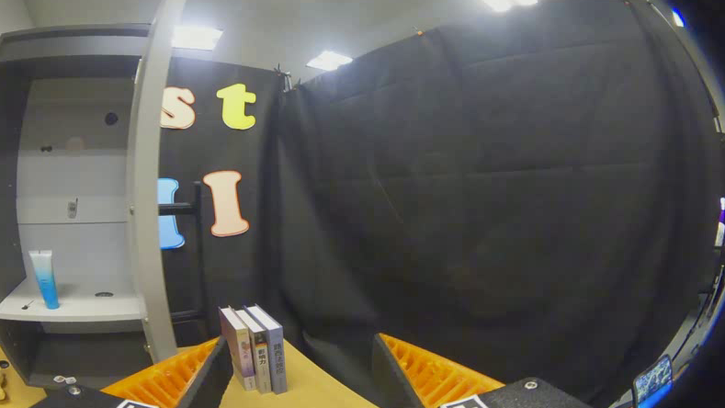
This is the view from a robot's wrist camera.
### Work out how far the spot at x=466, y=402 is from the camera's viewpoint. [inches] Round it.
3 inches

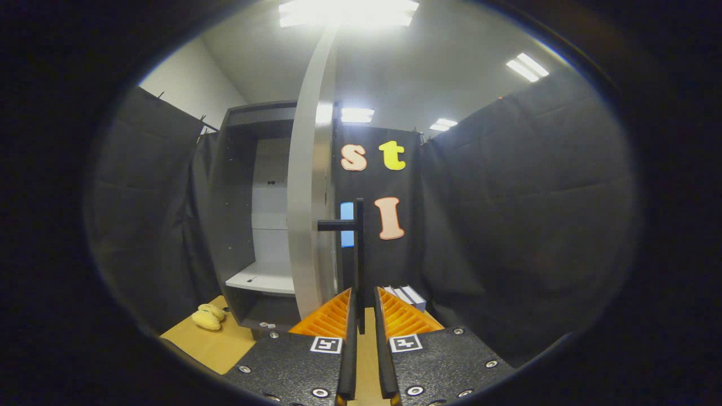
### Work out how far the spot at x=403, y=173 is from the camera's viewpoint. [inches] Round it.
48 inches

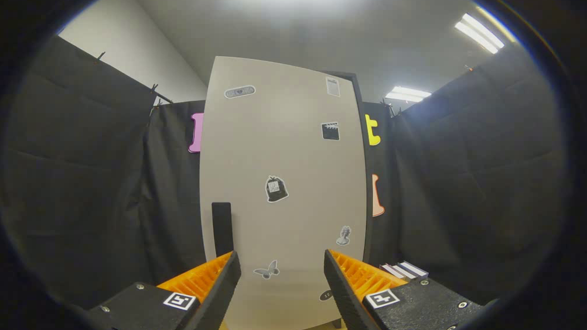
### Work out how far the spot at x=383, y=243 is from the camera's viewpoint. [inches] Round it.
40 inches

